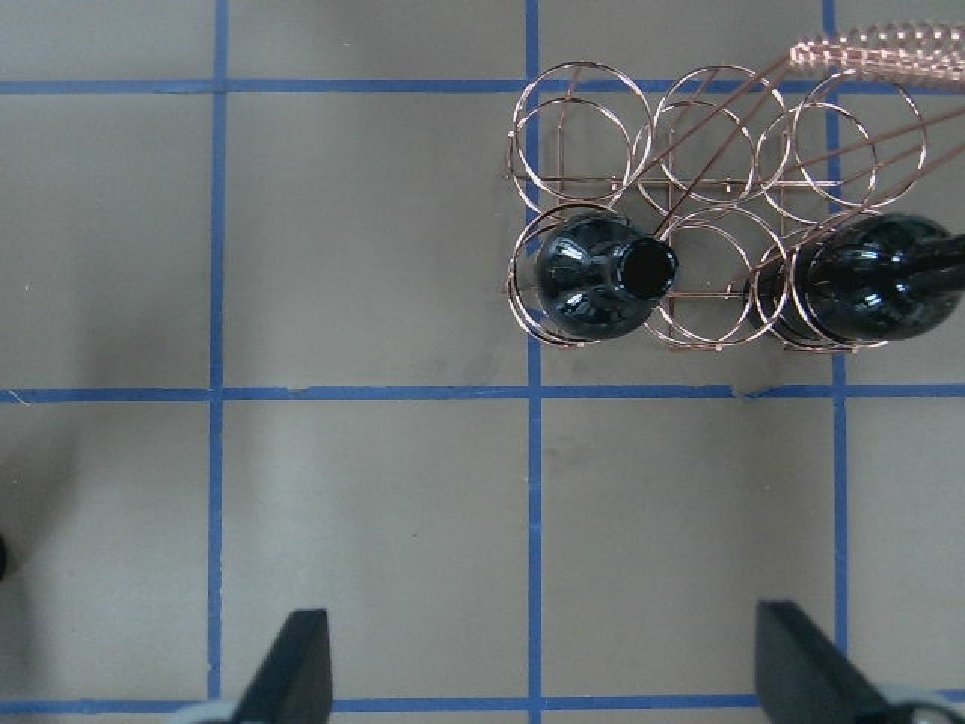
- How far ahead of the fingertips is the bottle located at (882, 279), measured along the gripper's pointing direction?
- About 0.227 meters.
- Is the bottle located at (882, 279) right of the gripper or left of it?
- Right.
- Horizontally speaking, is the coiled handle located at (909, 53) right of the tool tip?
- Yep.
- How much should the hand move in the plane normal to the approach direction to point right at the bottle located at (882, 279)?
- Right 0.201 meters, then up 0.078 meters.
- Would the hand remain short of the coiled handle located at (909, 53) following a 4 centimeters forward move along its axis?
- Yep.
